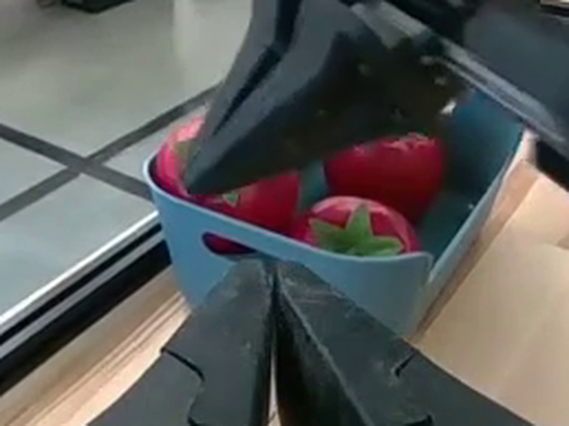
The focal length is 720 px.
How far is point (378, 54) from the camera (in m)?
0.190
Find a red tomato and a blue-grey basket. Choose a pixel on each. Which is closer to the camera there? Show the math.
Red tomato: pixel (353, 226), depth ≈ 31.5 cm
Blue-grey basket: pixel (393, 285), depth ≈ 28.3 cm
Depths: 28.3 < 31.5
Closer: blue-grey basket
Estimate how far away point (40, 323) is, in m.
0.342
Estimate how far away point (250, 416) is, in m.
0.061
